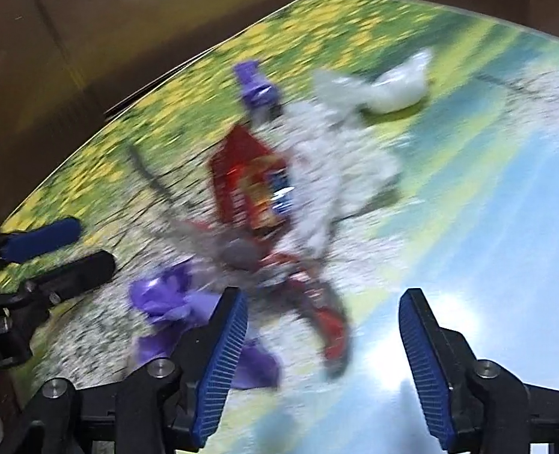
- the printed table @ <556, 214> distance from lens: 18.3 centimetres.
- distance between pixel <528, 117> and the printed table @ <556, 214>: 9.6 centimetres.
- pixel <440, 421> depth from viewpoint: 7.0 centimetres.
- estimated depth of pixel <285, 174>: 21.8 centimetres.
- viewer distance to pixel <273, 405>: 17.6 centimetres.
